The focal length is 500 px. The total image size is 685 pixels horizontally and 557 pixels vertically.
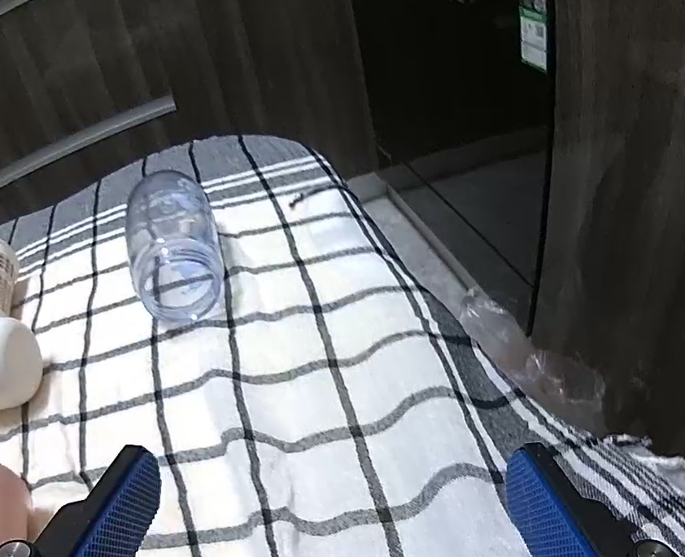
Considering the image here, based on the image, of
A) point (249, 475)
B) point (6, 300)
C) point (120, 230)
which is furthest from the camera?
point (120, 230)

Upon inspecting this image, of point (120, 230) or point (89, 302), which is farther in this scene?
point (120, 230)

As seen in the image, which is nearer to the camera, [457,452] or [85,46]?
[457,452]

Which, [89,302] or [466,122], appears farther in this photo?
[466,122]

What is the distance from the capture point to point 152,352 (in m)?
0.33

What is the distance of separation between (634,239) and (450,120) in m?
0.40

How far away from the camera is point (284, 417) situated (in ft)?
0.85

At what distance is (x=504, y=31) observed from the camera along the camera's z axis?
0.51m

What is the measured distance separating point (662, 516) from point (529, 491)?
3.55 inches

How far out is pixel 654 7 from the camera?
0.972 ft

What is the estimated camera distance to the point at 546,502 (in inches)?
3.42

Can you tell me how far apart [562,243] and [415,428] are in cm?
43.7

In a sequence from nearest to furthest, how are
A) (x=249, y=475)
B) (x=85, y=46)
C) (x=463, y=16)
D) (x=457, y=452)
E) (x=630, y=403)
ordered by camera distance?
(x=457, y=452) → (x=249, y=475) → (x=630, y=403) → (x=463, y=16) → (x=85, y=46)

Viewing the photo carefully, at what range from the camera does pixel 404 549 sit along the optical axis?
17.3 cm

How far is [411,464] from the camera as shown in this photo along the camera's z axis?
0.20 metres

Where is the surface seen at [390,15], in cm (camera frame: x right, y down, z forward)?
(8.4, -45.4, 77.5)

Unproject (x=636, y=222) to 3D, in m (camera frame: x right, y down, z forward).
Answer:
(0.284, -0.058, 0.423)

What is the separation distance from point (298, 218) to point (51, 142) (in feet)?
2.58

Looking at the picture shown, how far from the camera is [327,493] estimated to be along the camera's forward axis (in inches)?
8.21

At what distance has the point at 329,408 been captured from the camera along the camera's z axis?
25.6cm

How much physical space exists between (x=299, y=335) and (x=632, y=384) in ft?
1.38

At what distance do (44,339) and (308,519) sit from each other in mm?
286

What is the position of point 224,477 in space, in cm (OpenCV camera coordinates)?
(-6.2, 10.4, 24.2)
